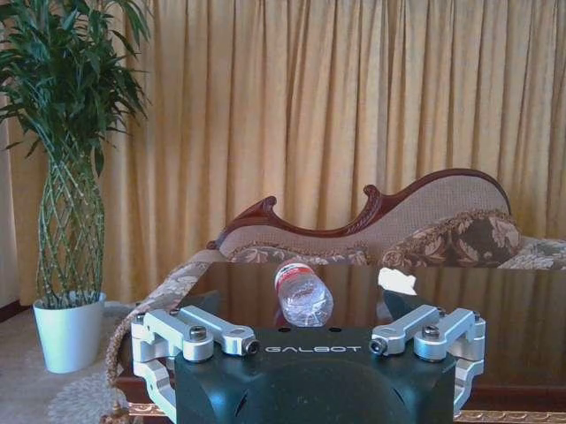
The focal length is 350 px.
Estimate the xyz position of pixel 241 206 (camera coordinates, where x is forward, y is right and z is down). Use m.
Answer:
(2.469, -0.308, -0.072)

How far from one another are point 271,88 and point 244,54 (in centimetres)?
29.8

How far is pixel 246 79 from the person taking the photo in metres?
2.40

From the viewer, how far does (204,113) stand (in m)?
2.40

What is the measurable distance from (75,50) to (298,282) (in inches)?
69.36

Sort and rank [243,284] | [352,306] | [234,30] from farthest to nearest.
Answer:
1. [234,30]
2. [243,284]
3. [352,306]

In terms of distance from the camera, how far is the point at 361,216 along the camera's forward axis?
6.437 feet

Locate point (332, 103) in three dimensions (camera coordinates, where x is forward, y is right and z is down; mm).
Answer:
(2438, 326, -790)

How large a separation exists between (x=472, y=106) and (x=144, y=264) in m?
2.60

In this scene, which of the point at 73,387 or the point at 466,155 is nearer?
the point at 73,387

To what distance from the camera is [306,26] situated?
2366 millimetres

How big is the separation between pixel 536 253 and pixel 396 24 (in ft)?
5.74

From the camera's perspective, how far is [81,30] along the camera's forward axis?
1857 millimetres

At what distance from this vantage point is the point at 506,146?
2500mm

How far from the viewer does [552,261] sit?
4.698 feet

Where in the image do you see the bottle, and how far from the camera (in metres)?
[304,296], 0.436 metres

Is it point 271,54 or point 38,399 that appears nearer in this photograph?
point 38,399

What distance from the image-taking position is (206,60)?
2.36 metres
